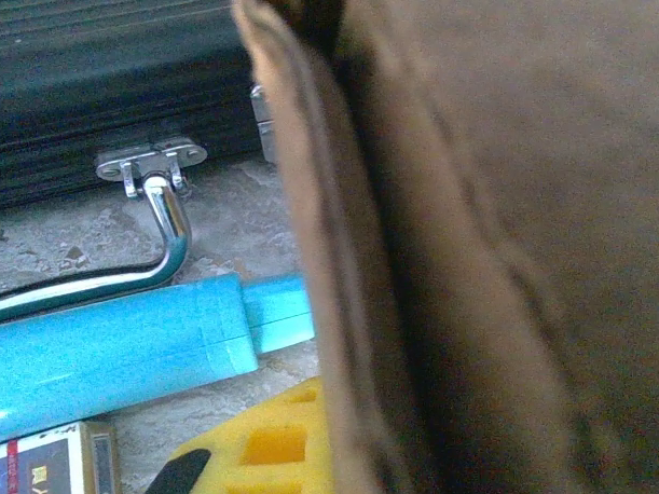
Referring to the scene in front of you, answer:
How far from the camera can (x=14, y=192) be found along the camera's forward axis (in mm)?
143

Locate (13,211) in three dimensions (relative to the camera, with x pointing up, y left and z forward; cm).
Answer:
(1.4, 12.4, 16.8)

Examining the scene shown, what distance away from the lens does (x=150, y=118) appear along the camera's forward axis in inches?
5.09

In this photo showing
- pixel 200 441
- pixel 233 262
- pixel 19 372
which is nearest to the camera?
pixel 200 441

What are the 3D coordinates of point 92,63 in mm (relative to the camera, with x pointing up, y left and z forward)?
(51, 66, 118)

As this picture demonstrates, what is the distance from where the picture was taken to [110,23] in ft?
0.39

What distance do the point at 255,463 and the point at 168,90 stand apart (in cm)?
10.4

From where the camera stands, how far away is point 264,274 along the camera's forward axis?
0.16 meters

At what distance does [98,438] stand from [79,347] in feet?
0.10

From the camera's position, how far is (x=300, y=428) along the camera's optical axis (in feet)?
0.23

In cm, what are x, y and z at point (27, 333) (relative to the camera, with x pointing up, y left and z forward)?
(-2.5, 8.6, 12.1)

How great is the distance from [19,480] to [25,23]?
0.13m

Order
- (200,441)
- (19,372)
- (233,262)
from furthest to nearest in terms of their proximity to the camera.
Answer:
(233,262)
(19,372)
(200,441)

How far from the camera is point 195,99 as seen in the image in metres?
0.13

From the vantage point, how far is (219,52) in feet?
0.40

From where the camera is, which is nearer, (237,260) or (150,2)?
(150,2)

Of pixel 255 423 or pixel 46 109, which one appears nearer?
pixel 255 423

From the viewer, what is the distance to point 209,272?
16.0cm

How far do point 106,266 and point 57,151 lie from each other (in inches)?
1.86

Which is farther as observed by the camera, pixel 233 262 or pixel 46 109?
pixel 233 262

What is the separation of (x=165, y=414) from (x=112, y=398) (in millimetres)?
24

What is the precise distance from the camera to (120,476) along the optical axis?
0.441 ft

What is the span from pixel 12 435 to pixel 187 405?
4.7cm
